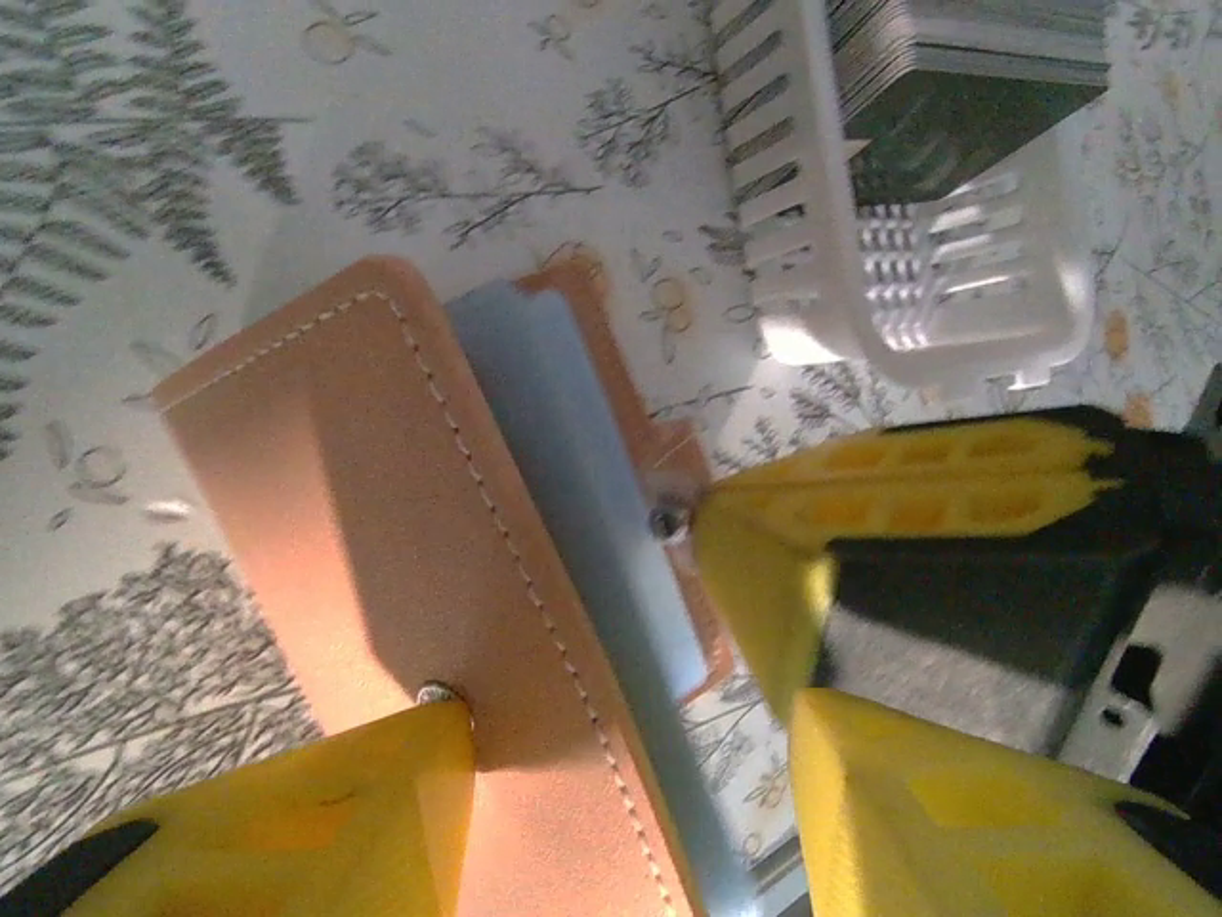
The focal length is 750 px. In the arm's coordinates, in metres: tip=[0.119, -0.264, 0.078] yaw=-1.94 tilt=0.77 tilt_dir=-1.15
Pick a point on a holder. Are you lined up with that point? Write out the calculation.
Holder: at (898, 230)
Going straight down, the gripper lands at: (631, 732)
Gap right in the image ~ 0.138 m
Gap up in the image ~ 0.110 m
Image right, in the arm's axes = (cos(yaw), sin(yaw)) = (cos(-1.94), sin(-1.94)) = (-0.361, -0.933)
Image up, in the arm's axes = (-sin(yaw), cos(yaw)) = (0.933, -0.361)
Move = gap right * image right + gap up * image up = 0.138 * (-0.361, -0.933) + 0.110 * (0.933, -0.361) = (0.053, -0.168) m
Goal = tip + move = (0.119, -0.264) + (0.053, -0.168) = (0.172, -0.432) m
Length of the move = sqrt(0.053**2 + (-0.168)**2) = 0.176 m
Lined up (within 0.02 m)? 0.176 >= 0.02, so no
